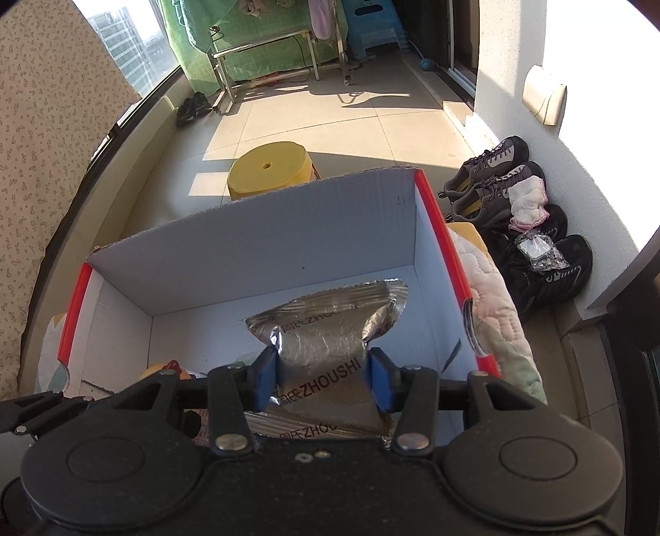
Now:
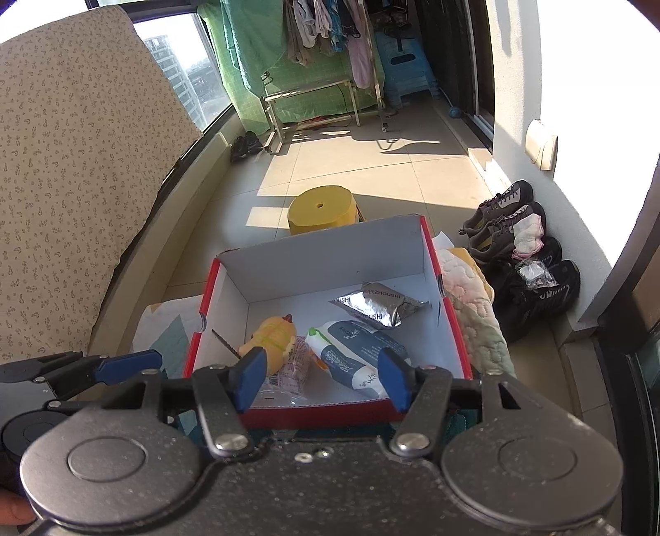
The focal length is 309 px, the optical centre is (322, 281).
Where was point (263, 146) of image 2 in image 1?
[212, 107]
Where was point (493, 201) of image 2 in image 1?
[480, 159]
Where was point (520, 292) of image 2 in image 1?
[522, 273]
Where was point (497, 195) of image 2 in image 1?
[486, 152]
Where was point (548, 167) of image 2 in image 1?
[552, 121]
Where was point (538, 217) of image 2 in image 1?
[540, 180]
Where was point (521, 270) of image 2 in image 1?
[522, 245]
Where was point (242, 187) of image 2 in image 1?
[188, 152]
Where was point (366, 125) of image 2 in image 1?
[327, 79]
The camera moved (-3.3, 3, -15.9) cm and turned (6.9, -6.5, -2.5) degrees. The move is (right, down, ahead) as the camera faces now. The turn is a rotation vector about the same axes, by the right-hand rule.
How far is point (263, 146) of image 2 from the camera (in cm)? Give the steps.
In image 1: (212, 107)
Lens distortion: too large to triangulate
Depth ≈ 171.2 cm
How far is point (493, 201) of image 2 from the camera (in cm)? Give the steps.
In image 1: (480, 159)
Lens distortion: too large to triangulate
Depth ≈ 74.5 cm
